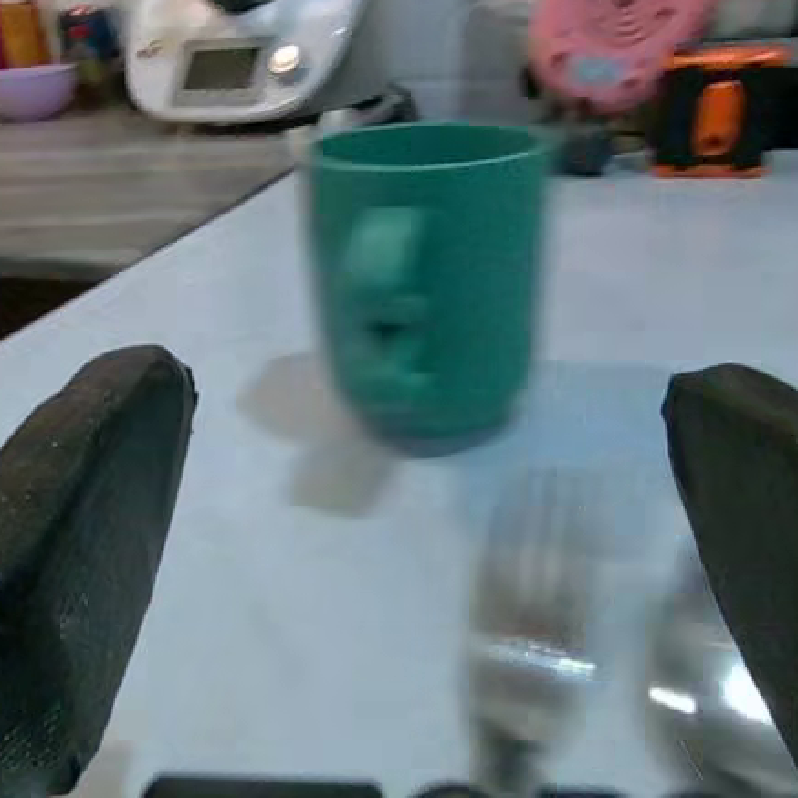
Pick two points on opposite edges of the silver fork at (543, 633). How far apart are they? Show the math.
Actual size ~ 2.6 cm
Opposite edges: (472, 633), (587, 633)
Size in the image = 587 - 472 = 115 px
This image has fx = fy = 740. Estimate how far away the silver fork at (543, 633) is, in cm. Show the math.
Depth = focal length * actual size / size in the image = 740 * 2.6 / 115 = 16.7 cm
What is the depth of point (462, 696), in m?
0.158
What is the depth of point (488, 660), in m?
0.166
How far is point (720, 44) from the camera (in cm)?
59.4
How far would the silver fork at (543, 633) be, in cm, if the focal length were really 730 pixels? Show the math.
Depth = focal length * actual size / size in the image = 730 * 2.6 / 115 = 16.5 cm
